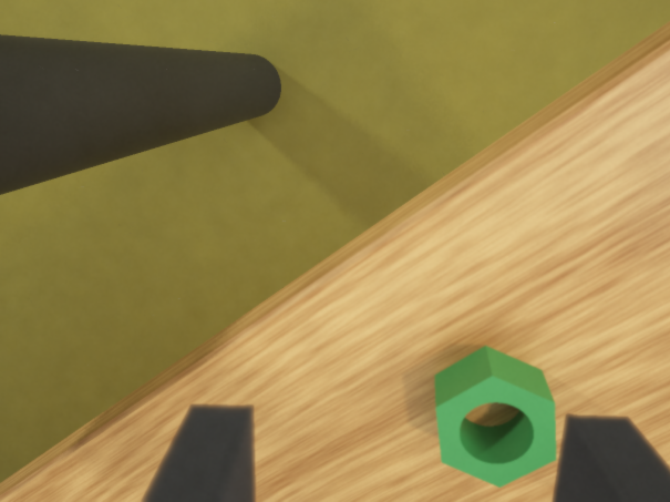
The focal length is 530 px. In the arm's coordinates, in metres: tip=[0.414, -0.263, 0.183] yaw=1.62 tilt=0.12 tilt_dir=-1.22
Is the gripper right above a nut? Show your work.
Nut: pixel (500, 442)
Going straight down, the gripper lands at: (414, 249)
Offset right in the image ≈ 0.036 m
Offset up in the image ≈ -0.068 m
Image right, in the arm's axes = (cos(yaw), sin(yaw)) = (cos(1.62), sin(1.62)) = (-0.049, 0.999)
Image up, in the arm's axes = (-sin(yaw), cos(yaw)) = (-0.999, -0.049)
Move = offset right × image right + offset up × image up = 0.036 × (-0.049, 0.999) + (-0.068) × (-0.999, -0.049) = (0.066, 0.039) m
Goal = tip + move = (0.414, -0.263) + (0.066, 0.039) = (0.480, -0.224) m
Length of the move = √(0.066² + 0.039²) = 0.077 m
Lined up (within 0.02 m)? 0.077 ≥ 0.02, so no
